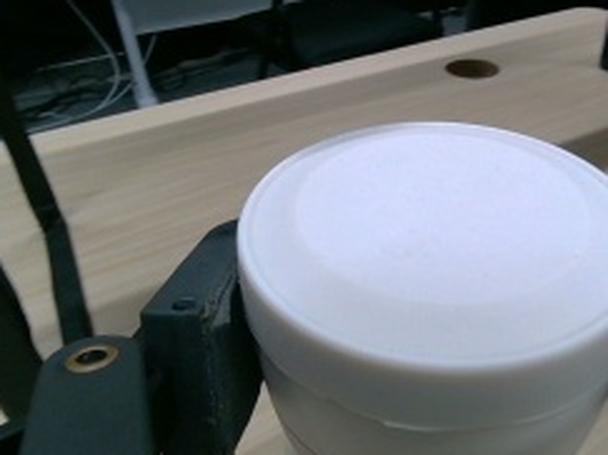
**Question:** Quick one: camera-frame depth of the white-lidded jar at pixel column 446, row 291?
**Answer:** Relative to the camera, the white-lidded jar at pixel column 446, row 291 sits at a depth of 5.5 cm.

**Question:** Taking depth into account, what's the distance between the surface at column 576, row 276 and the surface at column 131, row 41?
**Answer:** Measured in 3D, the distance from the surface at column 576, row 276 to the surface at column 131, row 41 is 201.4 cm.

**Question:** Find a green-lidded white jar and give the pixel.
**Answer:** I don't see the green-lidded white jar anywhere in the frame.

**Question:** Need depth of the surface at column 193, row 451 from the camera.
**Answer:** Relative to the camera, the surface at column 193, row 451 sits at a depth of 7.5 cm.

